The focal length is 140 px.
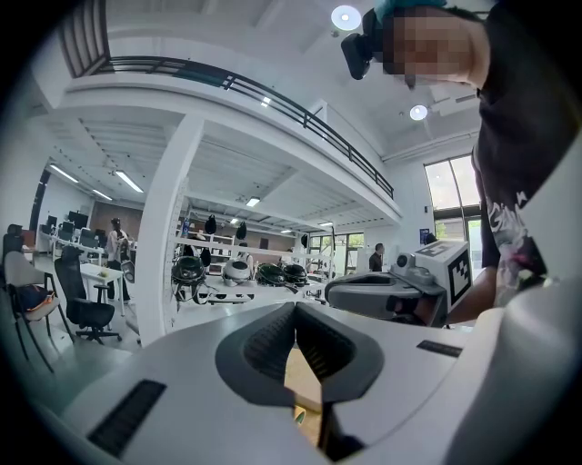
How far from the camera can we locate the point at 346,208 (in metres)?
3.529

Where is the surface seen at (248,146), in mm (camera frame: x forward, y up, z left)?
(1507, 1083, 539)

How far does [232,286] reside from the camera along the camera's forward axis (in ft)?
4.278

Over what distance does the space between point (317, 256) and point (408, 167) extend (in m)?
4.848

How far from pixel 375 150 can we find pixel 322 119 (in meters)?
2.524

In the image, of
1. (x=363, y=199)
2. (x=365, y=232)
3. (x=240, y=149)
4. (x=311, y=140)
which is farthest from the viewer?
(x=365, y=232)

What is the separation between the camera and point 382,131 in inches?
133.77

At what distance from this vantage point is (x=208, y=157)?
200.8 cm

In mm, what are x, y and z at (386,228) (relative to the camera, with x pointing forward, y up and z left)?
(4126, 160, -3225)

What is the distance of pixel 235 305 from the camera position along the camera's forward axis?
5.769 feet

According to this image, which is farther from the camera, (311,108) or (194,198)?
(311,108)

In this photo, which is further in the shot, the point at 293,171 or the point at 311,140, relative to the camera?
the point at 293,171

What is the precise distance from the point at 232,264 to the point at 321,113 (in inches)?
150.45

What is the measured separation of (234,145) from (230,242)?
478.4 centimetres

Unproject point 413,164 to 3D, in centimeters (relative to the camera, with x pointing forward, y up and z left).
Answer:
(351.4, 235.8, -417.2)

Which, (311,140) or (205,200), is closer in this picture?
(205,200)

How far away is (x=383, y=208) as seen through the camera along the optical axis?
9.832 feet

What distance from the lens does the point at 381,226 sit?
4292 millimetres

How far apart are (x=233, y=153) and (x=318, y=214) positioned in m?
3.123

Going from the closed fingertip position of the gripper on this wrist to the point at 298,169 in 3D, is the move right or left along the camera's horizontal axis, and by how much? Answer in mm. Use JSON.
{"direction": "right", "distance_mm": 92}

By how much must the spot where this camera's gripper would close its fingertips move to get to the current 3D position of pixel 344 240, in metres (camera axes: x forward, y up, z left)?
(5.619, -0.256, -2.256)

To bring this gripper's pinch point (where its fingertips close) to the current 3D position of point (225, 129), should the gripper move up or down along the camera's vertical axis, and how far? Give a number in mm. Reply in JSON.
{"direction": "up", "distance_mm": 1198}

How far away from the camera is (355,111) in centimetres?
281.9

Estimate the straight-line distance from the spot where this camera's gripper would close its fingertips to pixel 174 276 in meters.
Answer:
1.399

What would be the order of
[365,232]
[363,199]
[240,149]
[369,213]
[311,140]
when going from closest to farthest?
[311,140], [240,149], [363,199], [369,213], [365,232]

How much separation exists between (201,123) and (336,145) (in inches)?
97.60

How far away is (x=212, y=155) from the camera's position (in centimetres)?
196.9
